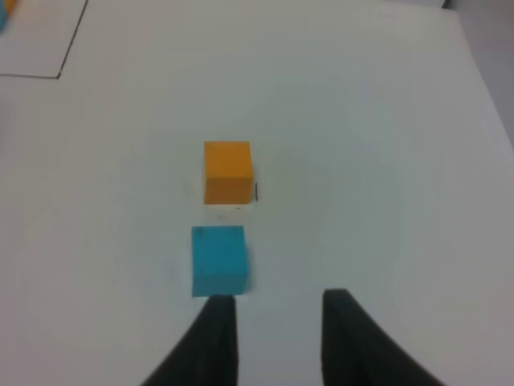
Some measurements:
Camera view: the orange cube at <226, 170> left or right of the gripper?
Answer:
Left.
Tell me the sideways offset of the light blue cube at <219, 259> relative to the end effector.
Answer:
Left: 25 millimeters.
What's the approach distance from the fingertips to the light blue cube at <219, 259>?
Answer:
218 millimeters.
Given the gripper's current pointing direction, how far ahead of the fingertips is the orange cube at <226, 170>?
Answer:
287 millimeters.
